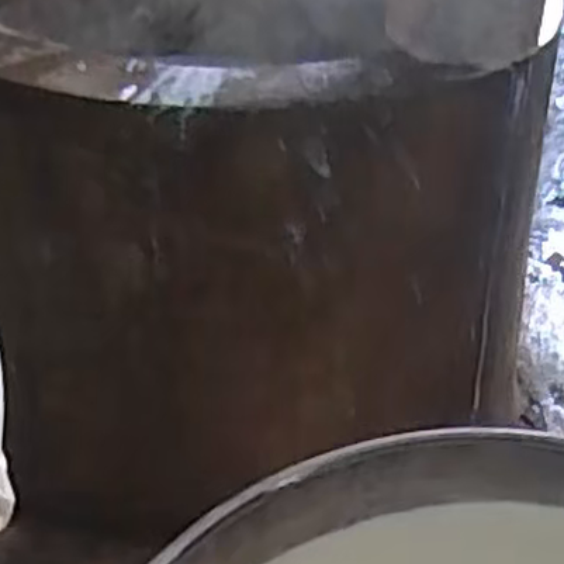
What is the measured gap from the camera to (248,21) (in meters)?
2.259

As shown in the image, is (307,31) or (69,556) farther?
(307,31)

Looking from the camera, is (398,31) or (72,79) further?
(398,31)

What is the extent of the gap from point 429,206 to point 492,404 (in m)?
0.585

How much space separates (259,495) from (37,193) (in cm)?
66.1

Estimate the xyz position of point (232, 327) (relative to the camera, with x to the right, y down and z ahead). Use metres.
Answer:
(-0.068, 0.064, 1.407)

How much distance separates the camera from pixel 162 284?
1372 millimetres

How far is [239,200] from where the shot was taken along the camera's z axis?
1.321 metres

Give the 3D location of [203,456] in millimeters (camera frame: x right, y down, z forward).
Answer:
(-117, 262, 1492)

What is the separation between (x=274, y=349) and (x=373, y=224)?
232mm

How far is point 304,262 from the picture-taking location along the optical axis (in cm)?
138.8

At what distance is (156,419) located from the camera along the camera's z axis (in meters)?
1.476

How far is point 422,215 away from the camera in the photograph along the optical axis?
1.458 metres

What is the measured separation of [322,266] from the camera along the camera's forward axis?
1404 millimetres

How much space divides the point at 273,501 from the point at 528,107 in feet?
2.968

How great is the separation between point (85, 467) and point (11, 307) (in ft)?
0.860

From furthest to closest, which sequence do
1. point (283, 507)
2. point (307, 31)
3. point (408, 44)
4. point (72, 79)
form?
1. point (307, 31)
2. point (408, 44)
3. point (72, 79)
4. point (283, 507)

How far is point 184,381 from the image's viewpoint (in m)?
1.448

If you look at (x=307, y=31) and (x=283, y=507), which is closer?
(x=283, y=507)

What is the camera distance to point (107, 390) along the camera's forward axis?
1.471 meters

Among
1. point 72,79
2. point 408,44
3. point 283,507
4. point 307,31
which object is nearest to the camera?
point 283,507

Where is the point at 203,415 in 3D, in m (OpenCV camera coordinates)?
(-0.115, 0.197, 1.466)

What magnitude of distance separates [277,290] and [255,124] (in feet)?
0.799
